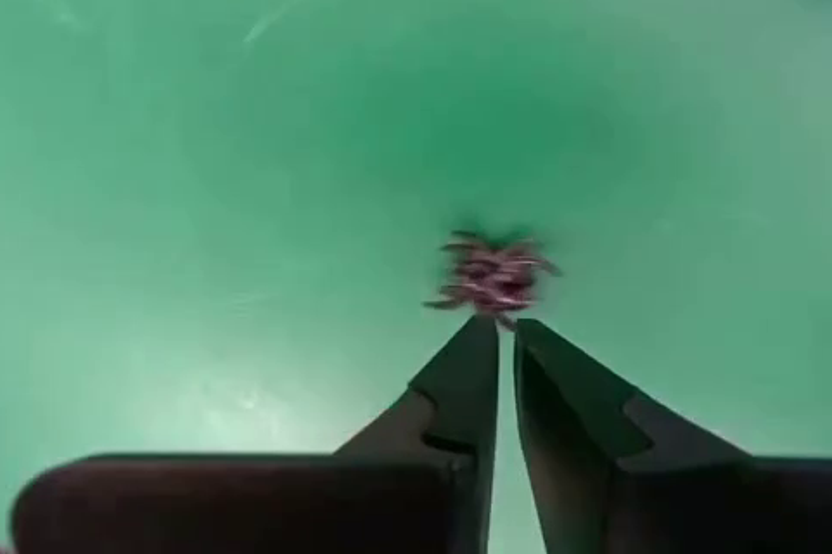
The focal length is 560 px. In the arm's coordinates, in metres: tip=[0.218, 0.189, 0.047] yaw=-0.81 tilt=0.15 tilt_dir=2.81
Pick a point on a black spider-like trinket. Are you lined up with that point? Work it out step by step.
Black spider-like trinket: pixel (492, 274)
Spot straight below the gripper: (516, 251)
Offset right in the picture ~ -0.006 m
Offset up in the picture ~ -0.007 m
Picture right, in the arm's axes = (cos(yaw), sin(yaw)) = (cos(-0.81), sin(-0.81)) = (0.689, -0.724)
Picture up, in the arm's axes = (-sin(yaw), cos(yaw)) = (0.724, 0.689)
Move = offset right * picture right + offset up * picture up = -0.006 * (0.689, -0.724) + (-0.007) * (0.724, 0.689) = (-0.009, 0.000) m
Target = tip + move = (0.218, 0.189) + (-0.009, 0.000) = (0.209, 0.189) m
Length of the move = sqrt((-0.009)**2 + 0.000**2) = 0.009 m
Lined up (within 0.02 m)? 0.009 < 0.02, so yes
